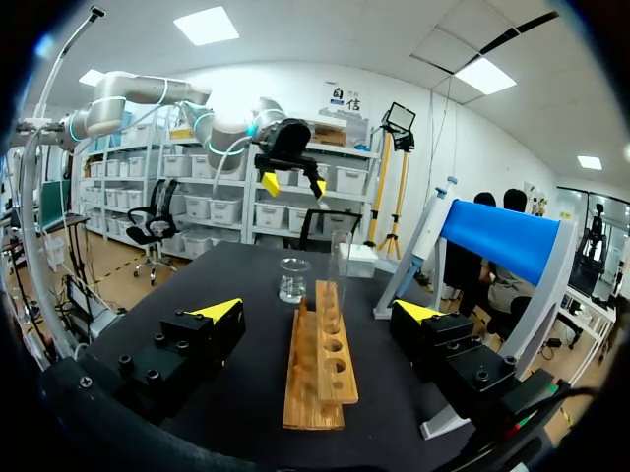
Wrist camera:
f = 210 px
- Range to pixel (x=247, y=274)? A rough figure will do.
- About 0.5 meters.
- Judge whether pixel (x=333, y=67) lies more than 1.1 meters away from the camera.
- Yes.
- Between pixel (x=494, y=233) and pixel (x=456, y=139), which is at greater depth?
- Pixel (x=456, y=139).
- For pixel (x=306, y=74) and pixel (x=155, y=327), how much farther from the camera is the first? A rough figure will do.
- About 1.8 meters.
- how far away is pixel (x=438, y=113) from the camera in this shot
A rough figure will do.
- About 2.2 meters.
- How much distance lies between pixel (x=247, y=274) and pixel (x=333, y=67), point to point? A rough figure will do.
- About 2.7 meters.
